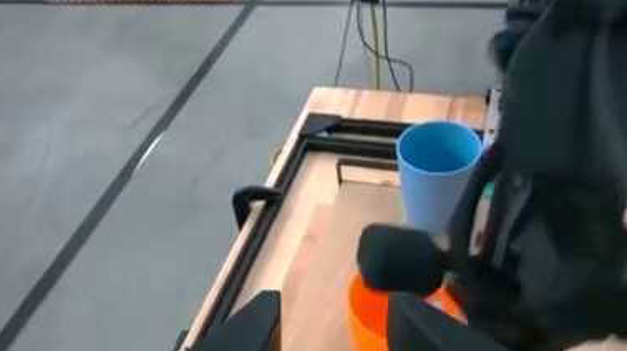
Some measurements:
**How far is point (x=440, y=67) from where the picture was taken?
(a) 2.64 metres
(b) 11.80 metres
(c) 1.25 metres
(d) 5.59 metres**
(a) 2.64 metres

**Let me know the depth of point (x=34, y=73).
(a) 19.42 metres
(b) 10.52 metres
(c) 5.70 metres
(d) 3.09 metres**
(d) 3.09 metres

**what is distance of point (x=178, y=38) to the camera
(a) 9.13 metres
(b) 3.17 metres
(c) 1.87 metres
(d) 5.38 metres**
(b) 3.17 metres

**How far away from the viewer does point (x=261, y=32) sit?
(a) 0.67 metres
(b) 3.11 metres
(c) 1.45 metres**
(b) 3.11 metres

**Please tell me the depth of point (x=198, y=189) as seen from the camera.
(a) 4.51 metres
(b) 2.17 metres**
(b) 2.17 metres

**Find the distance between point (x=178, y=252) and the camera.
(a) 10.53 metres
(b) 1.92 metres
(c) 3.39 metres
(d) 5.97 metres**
(b) 1.92 metres

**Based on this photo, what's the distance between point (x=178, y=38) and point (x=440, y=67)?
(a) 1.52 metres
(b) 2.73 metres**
(a) 1.52 metres

